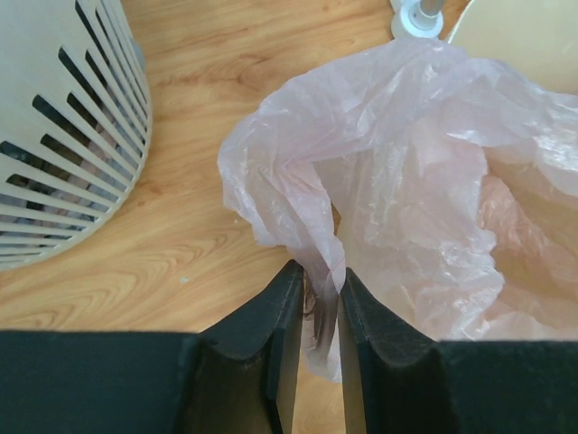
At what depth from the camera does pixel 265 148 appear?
0.479ft

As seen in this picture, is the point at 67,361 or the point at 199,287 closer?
the point at 67,361

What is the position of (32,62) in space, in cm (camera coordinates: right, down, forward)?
(-11.6, -7.0, 18.6)

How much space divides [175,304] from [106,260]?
86 millimetres

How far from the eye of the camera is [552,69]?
0.770 feet

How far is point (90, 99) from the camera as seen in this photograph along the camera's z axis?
0.820 ft

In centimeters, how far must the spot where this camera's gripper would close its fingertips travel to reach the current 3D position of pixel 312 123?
5.6

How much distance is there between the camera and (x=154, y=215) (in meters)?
0.43

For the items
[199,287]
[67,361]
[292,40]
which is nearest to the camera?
[67,361]

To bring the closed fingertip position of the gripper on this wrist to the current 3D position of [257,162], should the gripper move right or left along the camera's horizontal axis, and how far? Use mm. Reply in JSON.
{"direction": "left", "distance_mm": 23}

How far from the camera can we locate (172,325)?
1.370 ft

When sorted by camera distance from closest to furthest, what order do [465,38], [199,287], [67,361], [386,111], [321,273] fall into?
[67,361] → [321,273] → [386,111] → [465,38] → [199,287]

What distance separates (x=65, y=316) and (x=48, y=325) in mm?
18

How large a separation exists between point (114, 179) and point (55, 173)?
8.9cm

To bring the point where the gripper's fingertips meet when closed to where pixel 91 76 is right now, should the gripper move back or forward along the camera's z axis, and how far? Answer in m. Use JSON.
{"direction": "forward", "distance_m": 0.093}

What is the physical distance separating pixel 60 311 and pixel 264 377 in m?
0.42

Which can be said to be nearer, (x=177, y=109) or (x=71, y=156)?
(x=71, y=156)

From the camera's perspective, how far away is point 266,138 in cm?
14.8

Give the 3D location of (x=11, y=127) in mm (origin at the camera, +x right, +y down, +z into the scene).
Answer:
(-130, -42, 194)

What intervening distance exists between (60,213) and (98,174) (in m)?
0.04

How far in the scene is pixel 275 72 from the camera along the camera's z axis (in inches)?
18.30

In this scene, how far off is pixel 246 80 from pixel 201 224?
176mm

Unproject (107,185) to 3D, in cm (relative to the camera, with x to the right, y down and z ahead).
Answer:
(-15.1, -2.6, 33.9)

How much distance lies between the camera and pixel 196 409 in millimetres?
39

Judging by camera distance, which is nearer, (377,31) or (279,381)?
(279,381)

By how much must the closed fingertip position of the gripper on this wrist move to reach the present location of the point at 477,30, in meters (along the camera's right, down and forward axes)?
(0.091, -0.122, 0.057)

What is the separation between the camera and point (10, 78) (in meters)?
0.18
